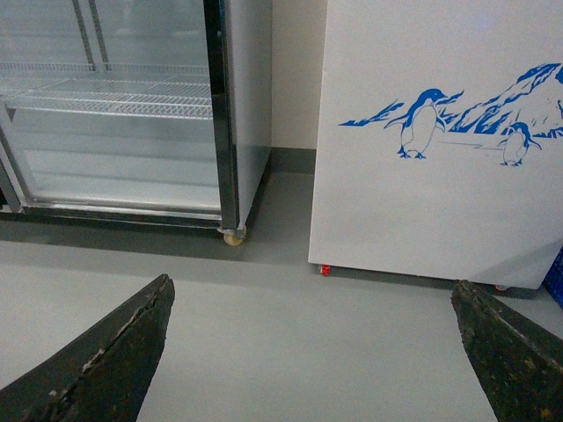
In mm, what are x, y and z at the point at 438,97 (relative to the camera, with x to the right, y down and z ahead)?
(258, -195, 572)

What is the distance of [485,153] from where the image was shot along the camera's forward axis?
60.4cm

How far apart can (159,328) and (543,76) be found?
0.661 meters

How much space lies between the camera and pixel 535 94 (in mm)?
543

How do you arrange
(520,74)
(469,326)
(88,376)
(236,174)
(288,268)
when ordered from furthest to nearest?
1. (288,268)
2. (236,174)
3. (520,74)
4. (469,326)
5. (88,376)

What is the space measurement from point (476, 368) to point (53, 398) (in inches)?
3.68

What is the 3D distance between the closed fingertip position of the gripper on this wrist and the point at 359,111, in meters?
0.559

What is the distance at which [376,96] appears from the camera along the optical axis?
1.932 feet

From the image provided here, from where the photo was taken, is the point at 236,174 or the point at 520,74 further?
the point at 236,174

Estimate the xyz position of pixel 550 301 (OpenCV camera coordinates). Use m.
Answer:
(0.601, 0.192, 0.776)

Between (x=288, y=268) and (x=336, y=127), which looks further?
(x=288, y=268)

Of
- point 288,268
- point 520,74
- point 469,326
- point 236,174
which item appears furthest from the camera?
point 288,268

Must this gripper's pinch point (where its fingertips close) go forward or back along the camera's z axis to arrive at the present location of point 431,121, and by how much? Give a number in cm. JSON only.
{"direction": "forward", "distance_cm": 49.2}

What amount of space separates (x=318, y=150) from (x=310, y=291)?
0.338 metres

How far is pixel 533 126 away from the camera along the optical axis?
56.6 centimetres

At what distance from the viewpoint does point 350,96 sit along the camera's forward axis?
59.7cm

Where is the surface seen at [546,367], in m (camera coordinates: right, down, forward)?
(0.053, 0.030, 0.069)

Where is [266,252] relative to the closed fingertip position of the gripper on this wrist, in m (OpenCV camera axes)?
(-0.049, 0.076, 0.828)

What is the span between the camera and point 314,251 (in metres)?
0.782

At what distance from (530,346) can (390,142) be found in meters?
0.592

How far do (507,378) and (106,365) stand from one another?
87 millimetres

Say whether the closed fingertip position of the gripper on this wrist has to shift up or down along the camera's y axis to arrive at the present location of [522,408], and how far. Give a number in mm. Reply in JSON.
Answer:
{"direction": "down", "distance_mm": 20}

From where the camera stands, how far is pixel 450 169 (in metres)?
0.630

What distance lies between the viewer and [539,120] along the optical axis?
560mm

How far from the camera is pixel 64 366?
0.065 metres

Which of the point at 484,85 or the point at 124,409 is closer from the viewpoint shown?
the point at 124,409

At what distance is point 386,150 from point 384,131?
0.036 m
